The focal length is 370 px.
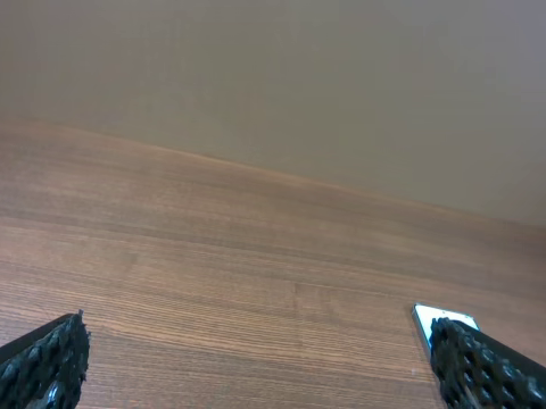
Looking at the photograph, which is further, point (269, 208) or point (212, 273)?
point (269, 208)

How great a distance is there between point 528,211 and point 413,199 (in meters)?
0.231

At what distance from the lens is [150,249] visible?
38.3 cm

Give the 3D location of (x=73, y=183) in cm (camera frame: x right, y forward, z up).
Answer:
(-24.7, 45.0, 2.6)

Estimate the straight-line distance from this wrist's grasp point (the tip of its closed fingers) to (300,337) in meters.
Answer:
0.253

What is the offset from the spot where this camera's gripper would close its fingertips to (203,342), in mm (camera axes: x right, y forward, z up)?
(-55, 205, -79)

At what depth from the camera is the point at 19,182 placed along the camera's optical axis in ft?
1.391

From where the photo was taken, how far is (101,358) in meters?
0.265

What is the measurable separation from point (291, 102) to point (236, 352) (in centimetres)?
40.1

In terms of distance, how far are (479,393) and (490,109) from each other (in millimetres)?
630

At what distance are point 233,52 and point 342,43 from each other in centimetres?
15.9

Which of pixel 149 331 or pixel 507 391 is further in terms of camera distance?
pixel 149 331

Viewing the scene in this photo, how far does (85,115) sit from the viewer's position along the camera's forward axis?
577mm

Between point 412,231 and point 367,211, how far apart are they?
73 millimetres

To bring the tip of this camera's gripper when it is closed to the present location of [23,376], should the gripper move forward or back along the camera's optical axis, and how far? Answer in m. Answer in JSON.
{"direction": "back", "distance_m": 0.026}

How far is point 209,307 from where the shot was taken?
33.5 cm

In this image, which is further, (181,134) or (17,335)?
(181,134)

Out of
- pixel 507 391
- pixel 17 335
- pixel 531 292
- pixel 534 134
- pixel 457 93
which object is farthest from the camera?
pixel 534 134

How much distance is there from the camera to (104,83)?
0.553m

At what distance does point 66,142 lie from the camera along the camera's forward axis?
0.537m

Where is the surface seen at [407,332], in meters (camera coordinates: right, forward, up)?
(0.136, 0.373, -0.129)

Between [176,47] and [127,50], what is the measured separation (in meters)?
0.072

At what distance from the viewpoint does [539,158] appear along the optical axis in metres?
0.645

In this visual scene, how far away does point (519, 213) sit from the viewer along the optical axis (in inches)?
27.73

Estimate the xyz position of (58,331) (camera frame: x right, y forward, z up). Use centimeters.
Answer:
(-4.8, 8.1, -2.8)

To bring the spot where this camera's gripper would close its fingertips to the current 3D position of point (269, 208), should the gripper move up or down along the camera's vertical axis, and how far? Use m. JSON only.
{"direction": "up", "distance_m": 0.028}

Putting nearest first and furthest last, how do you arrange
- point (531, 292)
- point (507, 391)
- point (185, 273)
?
point (507, 391), point (185, 273), point (531, 292)
